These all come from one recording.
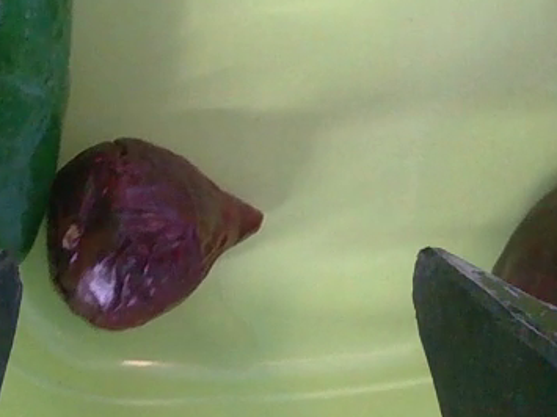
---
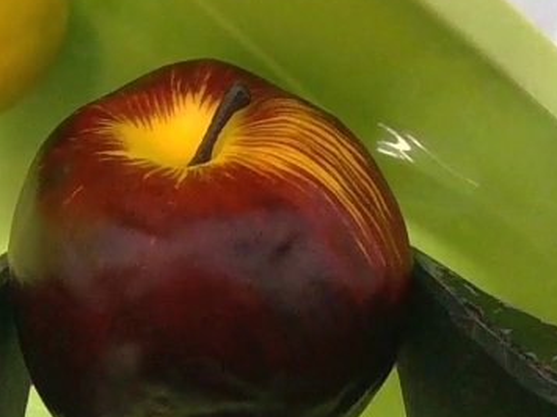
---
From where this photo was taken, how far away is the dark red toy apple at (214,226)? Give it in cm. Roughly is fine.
10 cm
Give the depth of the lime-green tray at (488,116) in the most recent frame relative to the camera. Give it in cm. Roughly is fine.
11 cm
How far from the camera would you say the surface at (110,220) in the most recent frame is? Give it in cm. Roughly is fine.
10 cm
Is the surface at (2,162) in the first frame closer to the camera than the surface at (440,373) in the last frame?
no
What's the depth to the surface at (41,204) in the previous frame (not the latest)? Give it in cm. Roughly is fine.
17 cm
